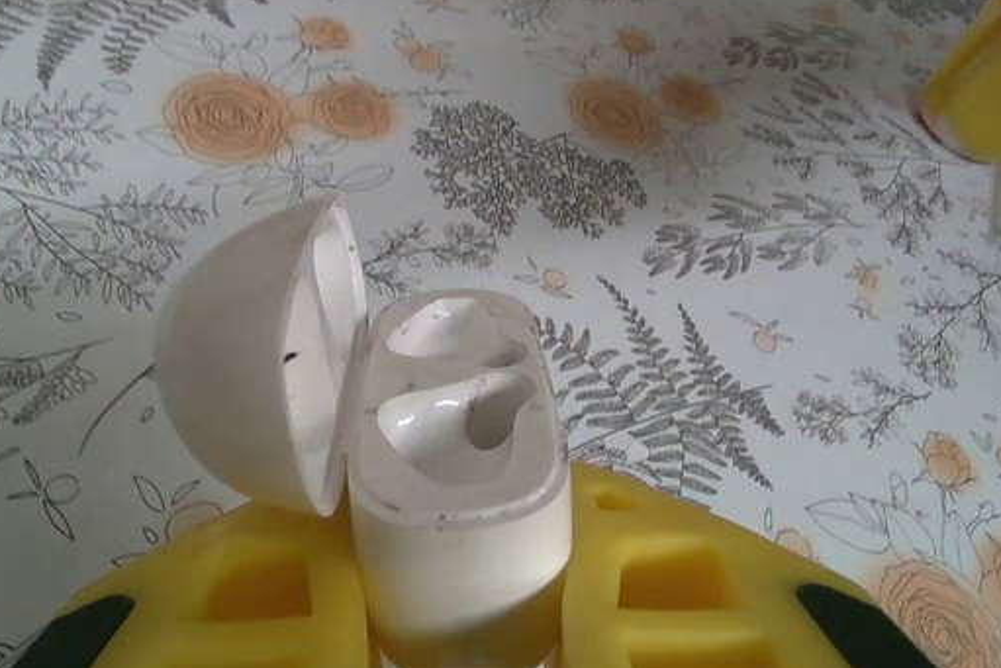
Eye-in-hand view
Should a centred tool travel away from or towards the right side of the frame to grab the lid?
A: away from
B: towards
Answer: A
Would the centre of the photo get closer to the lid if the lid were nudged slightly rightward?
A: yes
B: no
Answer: A
